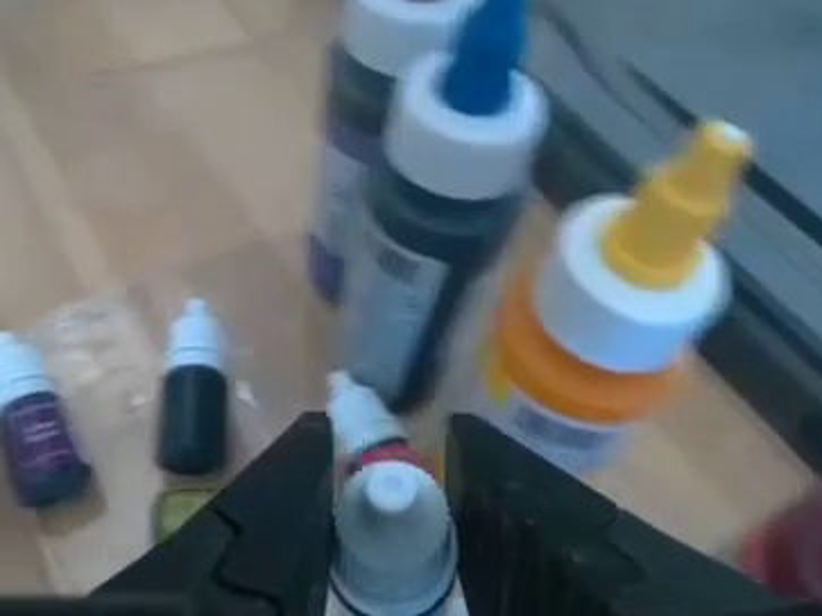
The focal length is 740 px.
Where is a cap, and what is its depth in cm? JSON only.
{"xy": [655, 236], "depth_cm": 11.2}
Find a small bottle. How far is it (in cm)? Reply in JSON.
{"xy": [46, 463], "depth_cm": 17.6}
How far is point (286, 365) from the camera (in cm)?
21.5
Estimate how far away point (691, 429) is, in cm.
21.5
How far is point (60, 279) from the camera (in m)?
0.225
